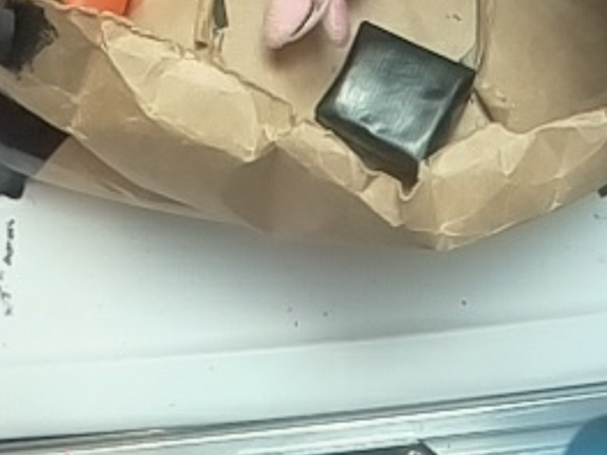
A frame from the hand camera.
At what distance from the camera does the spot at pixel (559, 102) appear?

Its depth is about 12in.

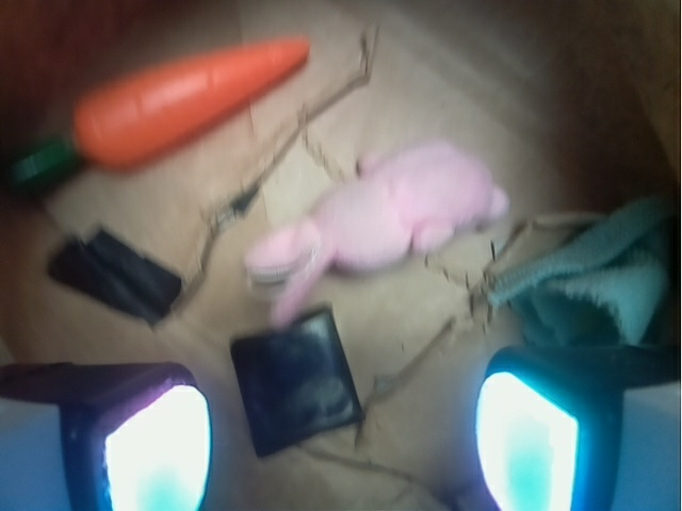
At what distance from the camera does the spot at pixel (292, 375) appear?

Its depth is about 5in.

